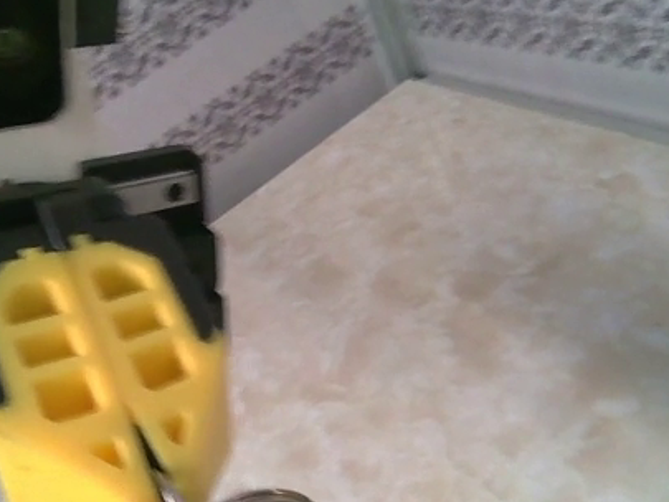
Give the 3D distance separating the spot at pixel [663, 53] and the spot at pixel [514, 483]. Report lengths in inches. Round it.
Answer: About 15 in
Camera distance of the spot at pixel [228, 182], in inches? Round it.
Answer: About 32 in
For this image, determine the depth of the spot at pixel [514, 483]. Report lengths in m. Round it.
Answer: About 0.38 m
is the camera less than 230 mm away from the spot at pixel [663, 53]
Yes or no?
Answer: No
